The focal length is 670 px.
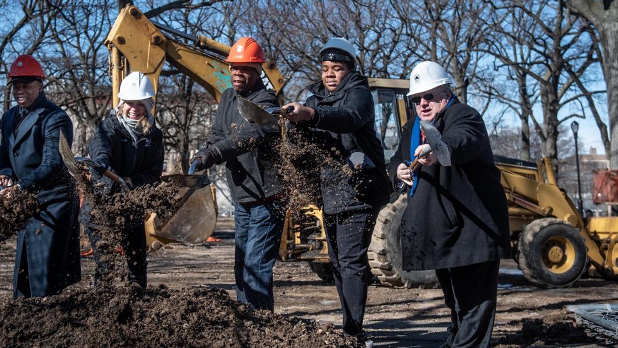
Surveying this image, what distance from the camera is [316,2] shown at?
22233mm

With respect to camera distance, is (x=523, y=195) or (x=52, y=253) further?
(x=523, y=195)

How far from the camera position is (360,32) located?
73.1 ft

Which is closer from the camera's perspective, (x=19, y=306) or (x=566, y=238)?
(x=19, y=306)

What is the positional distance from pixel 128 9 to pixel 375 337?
5.81m

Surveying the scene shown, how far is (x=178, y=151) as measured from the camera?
26.5 metres

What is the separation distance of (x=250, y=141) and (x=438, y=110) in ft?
3.76

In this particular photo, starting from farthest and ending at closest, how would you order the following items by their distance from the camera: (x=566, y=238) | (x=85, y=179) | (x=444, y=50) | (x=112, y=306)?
(x=444, y=50) > (x=566, y=238) > (x=85, y=179) > (x=112, y=306)

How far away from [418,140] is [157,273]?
6.62 m

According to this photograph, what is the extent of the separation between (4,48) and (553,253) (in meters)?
21.8

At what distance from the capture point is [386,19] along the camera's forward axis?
22.2 meters

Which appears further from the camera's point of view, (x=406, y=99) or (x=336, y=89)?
(x=406, y=99)

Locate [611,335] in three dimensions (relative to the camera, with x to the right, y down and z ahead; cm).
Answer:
(155, 83, 349)

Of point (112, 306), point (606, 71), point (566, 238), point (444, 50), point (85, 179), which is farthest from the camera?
point (444, 50)

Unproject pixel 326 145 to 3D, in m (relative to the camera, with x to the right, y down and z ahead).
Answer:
(0.11, -0.18, 4.26)

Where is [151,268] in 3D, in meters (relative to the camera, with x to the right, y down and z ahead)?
(-2.48, 1.49, 10.40)

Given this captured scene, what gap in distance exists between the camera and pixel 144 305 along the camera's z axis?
11.2 ft

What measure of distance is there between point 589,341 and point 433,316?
1.95 meters

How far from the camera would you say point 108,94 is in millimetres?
24735

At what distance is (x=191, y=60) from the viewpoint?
31.1 ft

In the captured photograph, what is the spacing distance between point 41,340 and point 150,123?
1.98 meters

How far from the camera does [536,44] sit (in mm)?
28412

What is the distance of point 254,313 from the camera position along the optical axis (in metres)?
3.71
